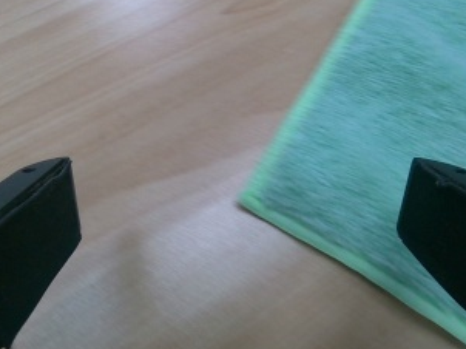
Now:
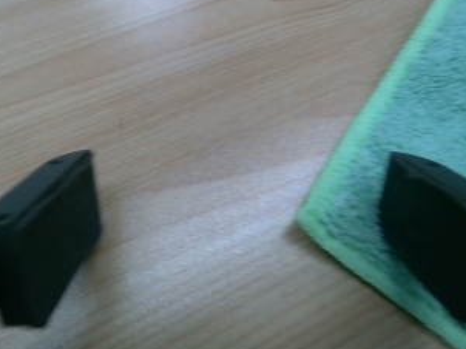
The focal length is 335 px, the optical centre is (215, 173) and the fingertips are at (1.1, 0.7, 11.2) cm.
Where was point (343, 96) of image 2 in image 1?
[283, 92]
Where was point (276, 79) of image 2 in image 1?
[227, 84]
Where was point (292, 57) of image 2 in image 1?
[240, 63]
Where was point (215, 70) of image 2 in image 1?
[176, 81]
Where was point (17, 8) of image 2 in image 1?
[6, 45]
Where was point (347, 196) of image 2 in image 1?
[283, 175]
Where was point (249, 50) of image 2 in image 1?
[204, 61]
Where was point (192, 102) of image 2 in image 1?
[158, 112]
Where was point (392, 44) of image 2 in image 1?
[324, 42]
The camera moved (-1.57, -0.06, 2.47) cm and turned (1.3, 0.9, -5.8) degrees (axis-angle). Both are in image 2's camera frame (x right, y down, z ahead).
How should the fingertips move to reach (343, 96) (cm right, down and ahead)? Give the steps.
Same point in image 1: (283, 92)
Lens distortion: small
Corrected for the turn = (283, 92) rotated by (-1.3, -0.9, 5.8) degrees = (285, 107)
Parallax in x = 285 - 343 = -58 px
Pixels from centre = 285 - 215 = 70 px
Depth = (focal length * move right - pixels from centre * move ahead) / parallax = (335 * (-1.57) - 70 * 2.47) / (-58) = (-525.95 - 172.9) / (-58) = -698.85 / (-58) = 12.0 cm
Right of the camera = (x - centre x) * depth / focal length = (343 - 215) * 12.0 / 335 = 4.6 cm
Down from the camera = (y - centre y) * depth / focal length = (96 - 173) * 12.0 / 335 = -2.8 cm
From the fingertips = (right, down, depth) - fingertips = (4.6, -2.8, 12.0) - (1.1, 0.7, 11.2) = (3.5, -3.5, 0.8) cm
If I closed now, would that point be between the fingertips? no
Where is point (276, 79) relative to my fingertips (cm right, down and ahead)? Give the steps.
Same point in image 1: (227, 84)
Lens distortion: small
Corrected for the turn = (227, 84) rotated by (-1.3, -0.9, 5.8) degrees = (230, 94)
Parallax in x = 230 - 276 = -46 px
Pixels from centre = 230 - 215 = 15 px
Depth = (focal length * move right - pixels from centre * move ahead) / parallax = (335 * (-1.57) - 15 * 2.47) / (-46) = (-525.95 - 37.05) / (-46) = -563 / (-46) = 12.2 cm
Right of the camera = (x - centre x) * depth / focal length = (276 - 215) * 12.2 / 335 = 2.2 cm
Down from the camera = (y - centre y) * depth / focal length = (79 - 173) * 12.2 / 335 = -3.4 cm
From the fingertips = (right, down, depth) - fingertips = (2.2, -3.4, 12.2) - (1.1, 0.7, 11.2) = (1.1, -4.1, 1.0) cm
If I closed now, would that point be between the fingertips? no
